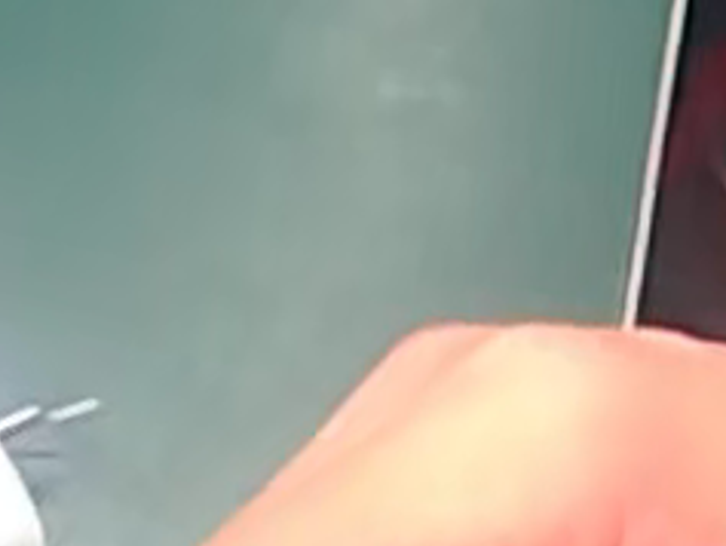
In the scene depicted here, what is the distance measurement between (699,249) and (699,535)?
0.977 m

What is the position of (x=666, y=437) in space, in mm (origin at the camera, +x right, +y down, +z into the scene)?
(33, 18, 232)

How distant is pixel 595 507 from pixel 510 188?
0.154 metres

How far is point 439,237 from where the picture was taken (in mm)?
368

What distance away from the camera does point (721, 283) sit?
1191 mm

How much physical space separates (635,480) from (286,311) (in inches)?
5.36

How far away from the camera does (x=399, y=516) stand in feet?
0.736

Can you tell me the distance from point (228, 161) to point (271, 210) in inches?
0.49

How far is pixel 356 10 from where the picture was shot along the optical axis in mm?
400

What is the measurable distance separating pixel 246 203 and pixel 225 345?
2.8cm

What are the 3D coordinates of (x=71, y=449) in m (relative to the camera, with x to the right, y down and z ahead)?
(-0.044, 0.027, 0.334)

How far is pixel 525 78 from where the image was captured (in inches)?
15.39

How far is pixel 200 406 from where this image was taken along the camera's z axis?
347 mm

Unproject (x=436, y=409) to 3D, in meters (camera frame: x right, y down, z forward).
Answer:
(0.008, 0.015, 0.232)

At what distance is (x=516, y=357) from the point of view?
0.235 meters

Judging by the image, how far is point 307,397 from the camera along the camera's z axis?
0.347 metres

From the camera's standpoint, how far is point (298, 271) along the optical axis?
0.362 meters
